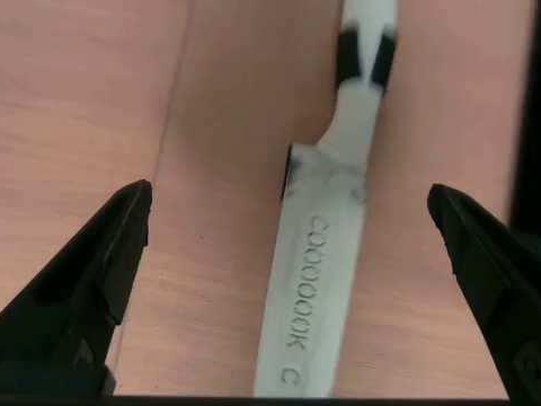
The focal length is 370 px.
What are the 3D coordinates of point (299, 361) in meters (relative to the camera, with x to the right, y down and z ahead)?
(0.014, 0.079, 0.184)

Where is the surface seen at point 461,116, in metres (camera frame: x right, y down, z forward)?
(0.108, -0.049, 0.207)

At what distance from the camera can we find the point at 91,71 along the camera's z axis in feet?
0.694

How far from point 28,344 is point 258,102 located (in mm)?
170

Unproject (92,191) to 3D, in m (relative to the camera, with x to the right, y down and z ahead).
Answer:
(-0.099, -0.007, 0.204)

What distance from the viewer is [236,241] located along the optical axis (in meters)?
0.201

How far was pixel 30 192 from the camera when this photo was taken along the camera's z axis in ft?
0.668

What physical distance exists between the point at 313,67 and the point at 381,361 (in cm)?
16.6

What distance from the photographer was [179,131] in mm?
207

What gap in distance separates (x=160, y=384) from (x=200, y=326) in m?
0.036

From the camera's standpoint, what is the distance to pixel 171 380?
193mm

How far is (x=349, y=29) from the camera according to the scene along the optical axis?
0.194m

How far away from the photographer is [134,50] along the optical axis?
0.698ft

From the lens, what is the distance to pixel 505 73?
8.28 inches

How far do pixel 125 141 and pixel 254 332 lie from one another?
12.7cm

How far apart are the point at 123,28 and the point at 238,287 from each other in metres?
0.164

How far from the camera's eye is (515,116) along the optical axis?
20.8 centimetres

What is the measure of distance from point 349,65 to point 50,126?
17.0cm
